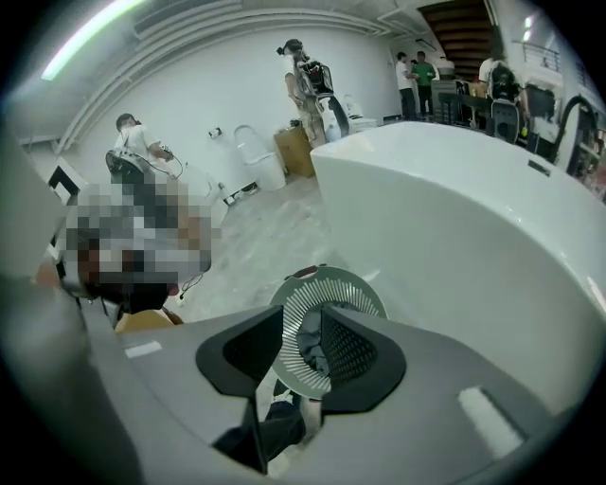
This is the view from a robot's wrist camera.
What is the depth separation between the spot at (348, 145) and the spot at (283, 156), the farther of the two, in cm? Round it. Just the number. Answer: 167
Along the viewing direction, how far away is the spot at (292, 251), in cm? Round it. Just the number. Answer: 95
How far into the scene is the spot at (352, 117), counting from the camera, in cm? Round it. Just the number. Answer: 221
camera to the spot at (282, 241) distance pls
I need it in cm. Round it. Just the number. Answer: 106
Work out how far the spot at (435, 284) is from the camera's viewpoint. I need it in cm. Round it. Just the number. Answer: 24
